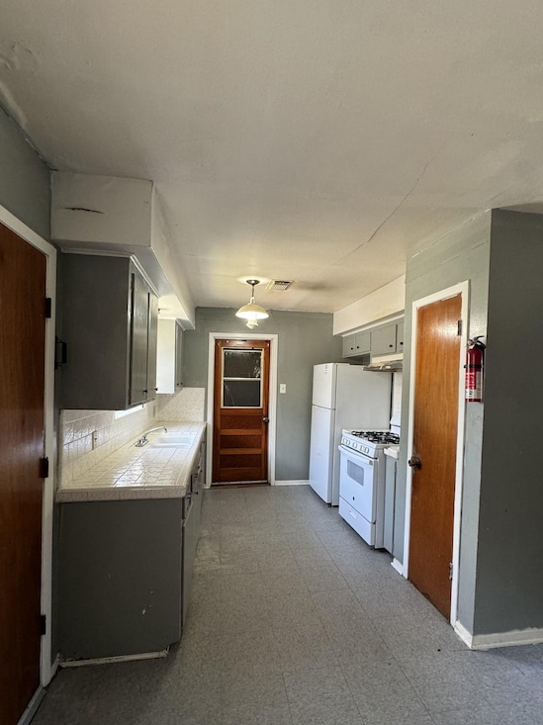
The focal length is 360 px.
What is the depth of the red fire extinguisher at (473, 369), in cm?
199.9
